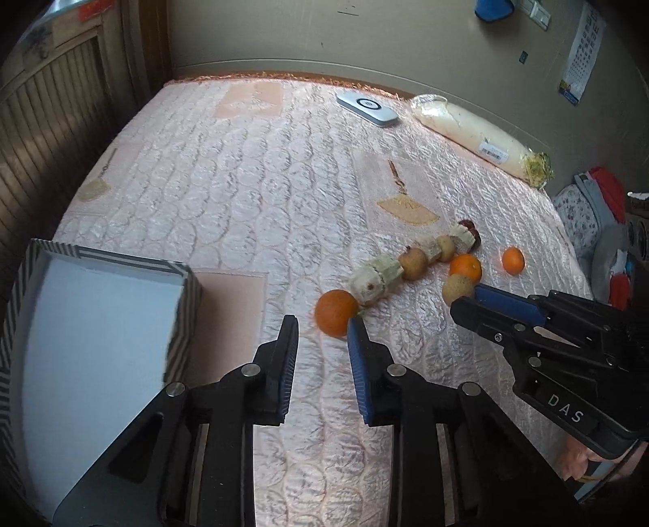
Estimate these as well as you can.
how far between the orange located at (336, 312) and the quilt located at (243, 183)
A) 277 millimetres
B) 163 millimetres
B
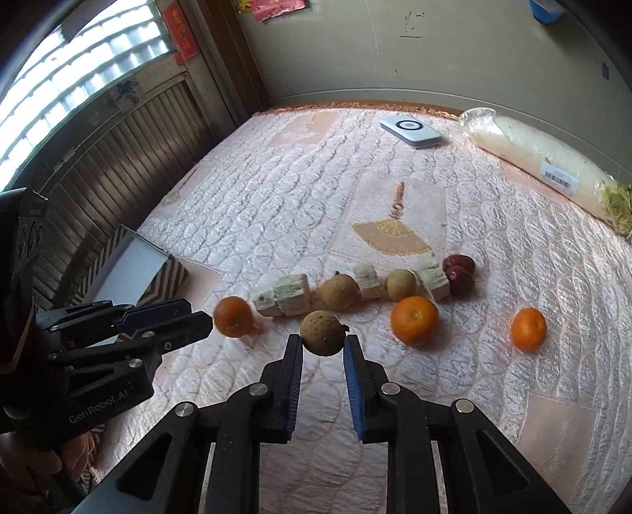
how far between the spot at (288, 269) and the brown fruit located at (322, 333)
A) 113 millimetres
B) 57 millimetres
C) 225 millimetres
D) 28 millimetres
A
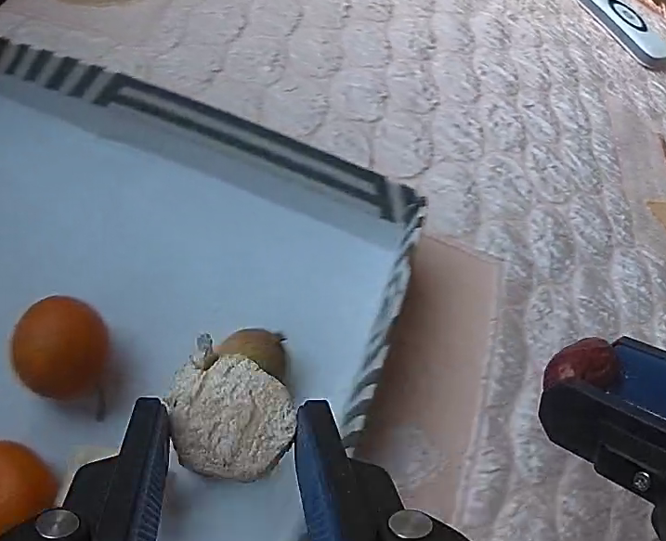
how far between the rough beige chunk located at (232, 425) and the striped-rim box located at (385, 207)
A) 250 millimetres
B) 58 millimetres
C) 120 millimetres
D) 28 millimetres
C
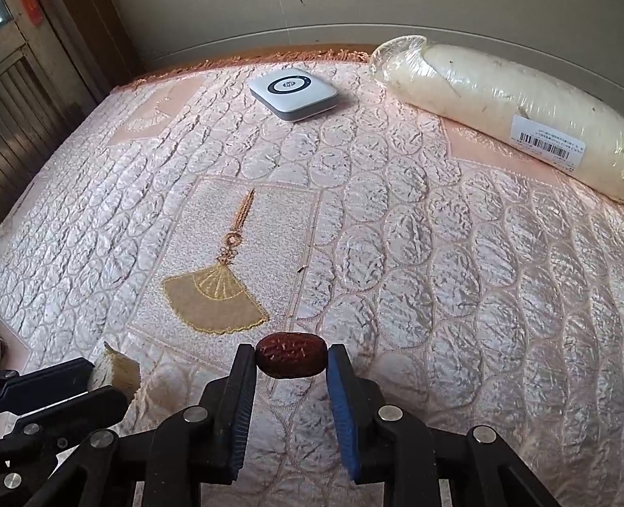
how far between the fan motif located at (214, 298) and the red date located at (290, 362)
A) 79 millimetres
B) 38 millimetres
A
